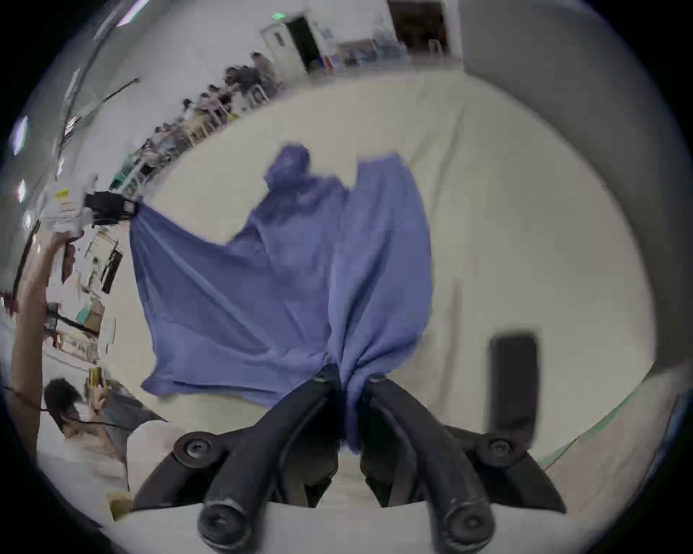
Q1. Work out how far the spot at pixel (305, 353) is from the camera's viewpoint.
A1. about 237 mm

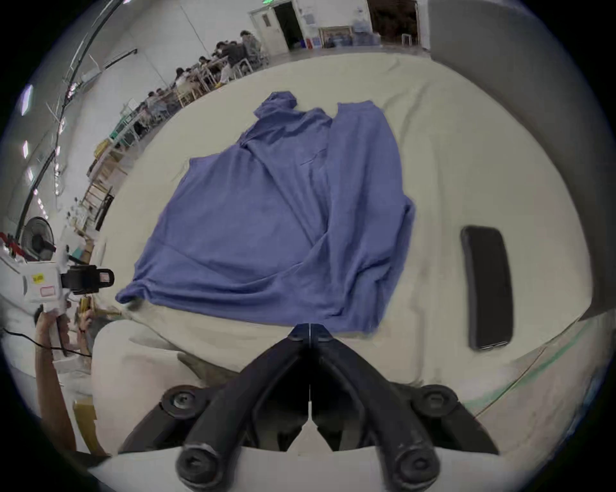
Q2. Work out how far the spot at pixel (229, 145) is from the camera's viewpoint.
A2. about 368 mm

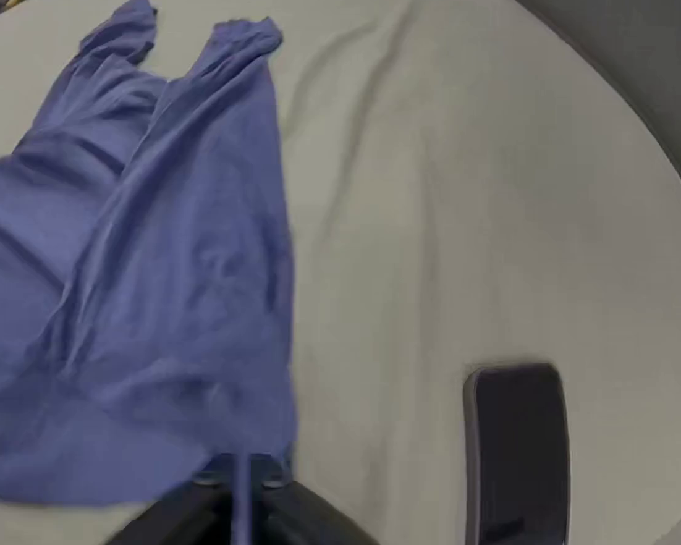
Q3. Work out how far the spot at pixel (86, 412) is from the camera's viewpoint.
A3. about 160 mm

